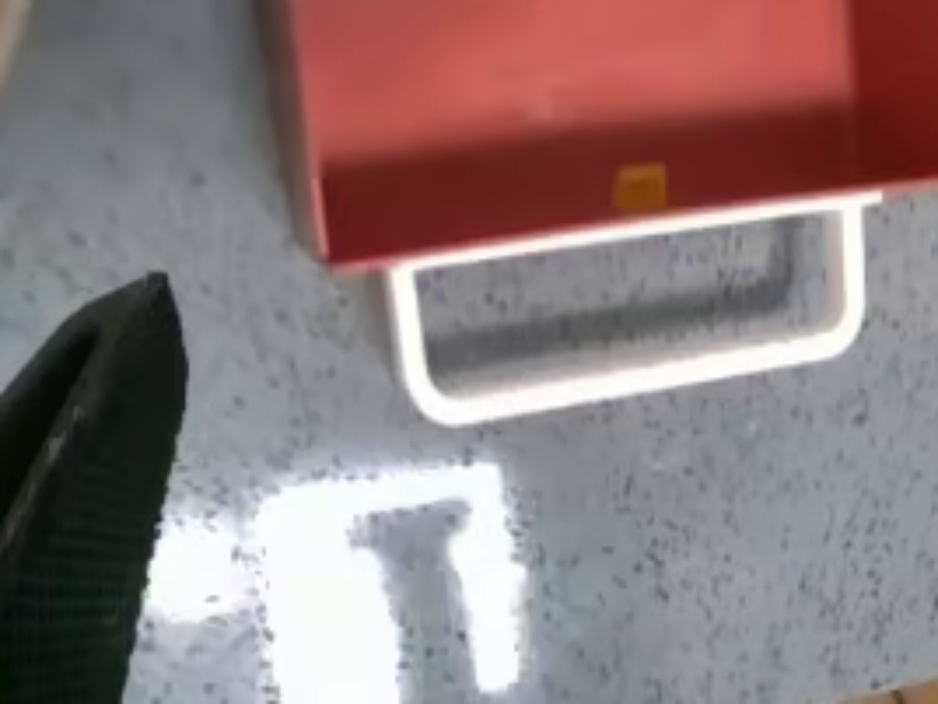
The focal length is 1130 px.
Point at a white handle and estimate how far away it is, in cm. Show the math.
Position in the image: (572, 383)
Endpoints: (395, 351), (861, 269)
Span in pixels = sqrt((861 - 395)^2 + (351 - 269)^2) = 473 px
Actual span ≈ 14.9 cm
Distance from the camera = focal length * actual span / span in pixels = 1130 * 14.9 / 473 = 35.6 cm
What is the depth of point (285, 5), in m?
0.29
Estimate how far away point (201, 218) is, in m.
0.33
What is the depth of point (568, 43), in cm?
35.6
